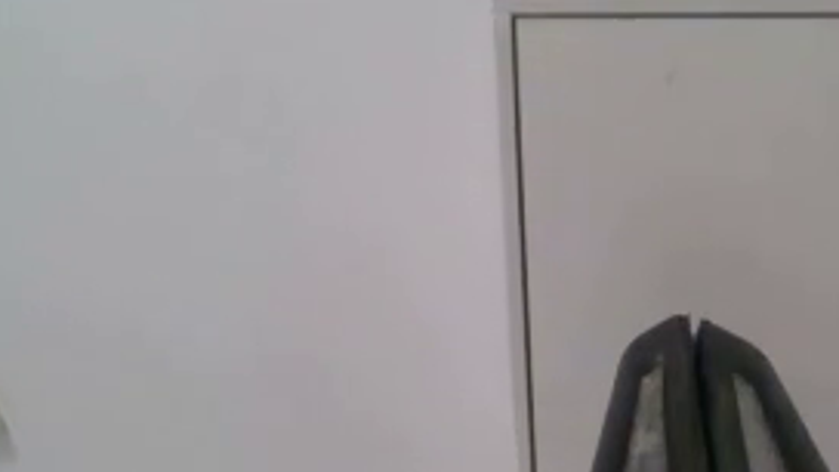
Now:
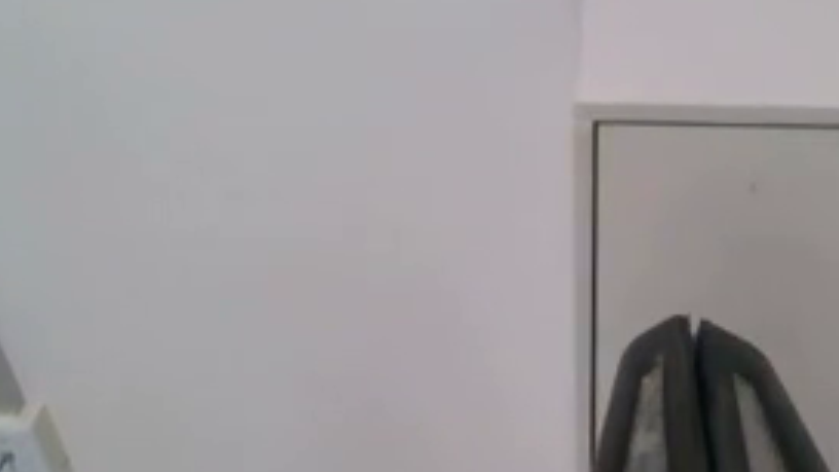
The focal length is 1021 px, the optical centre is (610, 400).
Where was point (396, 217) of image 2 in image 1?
[327, 158]
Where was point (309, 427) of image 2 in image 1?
[250, 380]
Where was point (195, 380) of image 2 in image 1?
[132, 336]
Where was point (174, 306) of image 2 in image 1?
[107, 259]
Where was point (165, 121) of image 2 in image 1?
[89, 65]
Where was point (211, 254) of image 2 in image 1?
[142, 202]
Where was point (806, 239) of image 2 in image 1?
[721, 129]
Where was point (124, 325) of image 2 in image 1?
[57, 280]
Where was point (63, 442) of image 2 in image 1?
out of view
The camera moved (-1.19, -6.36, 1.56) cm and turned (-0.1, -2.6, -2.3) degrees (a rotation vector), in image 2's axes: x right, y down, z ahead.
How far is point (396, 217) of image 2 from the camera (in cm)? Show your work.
In image 1: (327, 158)
Lens distortion: small
Without the rotation = (327, 158) rotated by (0.1, 2.6, 2.3) degrees = (386, 149)
Parallax in y = 149 - 217 = -68 px
Pixels from centre = 149 - 400 = -251 px
Depth = (focal length × move down - pixels from centre × move ahead) / parallax = (1021 × (-6.36) - (-251) × 1.56) / (-68) = (-6493.56 - (-391.56)) / (-68) = -6102 / (-68) = 89.7 cm
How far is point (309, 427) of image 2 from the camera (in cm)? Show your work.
In image 1: (250, 380)
Lens distortion: small
Without the rotation = (250, 380) rotated by (0.1, 2.6, 2.3) degrees = (302, 365)
Parallax in y = 365 - 427 = -62 px
Pixels from centre = 365 - 400 = -35 px
Depth = (focal length × move down - pixels from centre × move ahead) / parallax = (1021 × (-6.36) - (-35) × 1.56) / (-62) = (-6493.56 - (-54.6)) / (-62) = -6438.96 / (-62) = 103.9 cm
